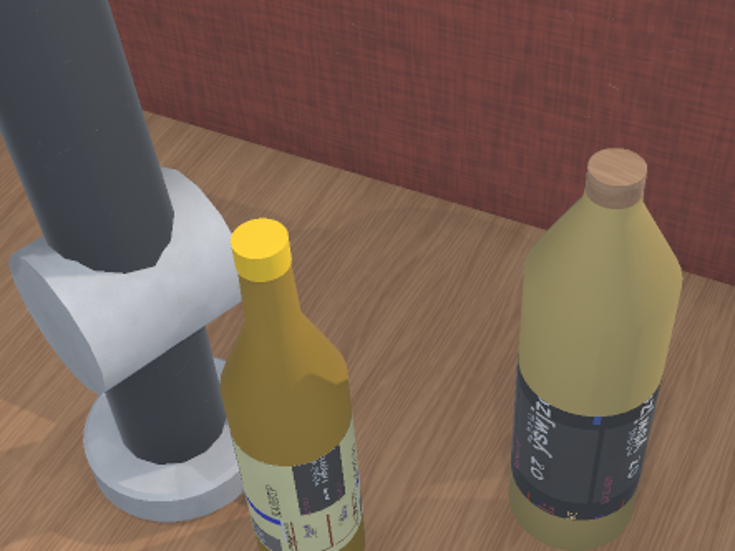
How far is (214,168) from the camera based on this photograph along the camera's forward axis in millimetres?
1088

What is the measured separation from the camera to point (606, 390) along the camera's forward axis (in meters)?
0.652

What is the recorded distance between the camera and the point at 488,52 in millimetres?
901

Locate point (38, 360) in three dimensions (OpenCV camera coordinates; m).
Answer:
(-0.273, 0.071, 0.930)

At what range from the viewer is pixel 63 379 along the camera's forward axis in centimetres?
91.4

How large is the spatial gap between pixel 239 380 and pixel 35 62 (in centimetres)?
20.4

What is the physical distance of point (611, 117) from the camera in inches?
34.95

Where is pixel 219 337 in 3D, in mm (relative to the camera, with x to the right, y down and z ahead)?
(-123, 52, 937)

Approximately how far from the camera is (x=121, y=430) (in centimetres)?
80.2

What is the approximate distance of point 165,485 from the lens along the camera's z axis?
31.31 inches

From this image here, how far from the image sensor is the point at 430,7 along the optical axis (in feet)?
2.947

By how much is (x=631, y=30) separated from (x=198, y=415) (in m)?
0.416

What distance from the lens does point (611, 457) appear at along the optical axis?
703mm

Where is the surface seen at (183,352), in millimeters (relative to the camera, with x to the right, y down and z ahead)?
(-121, 51, 738)
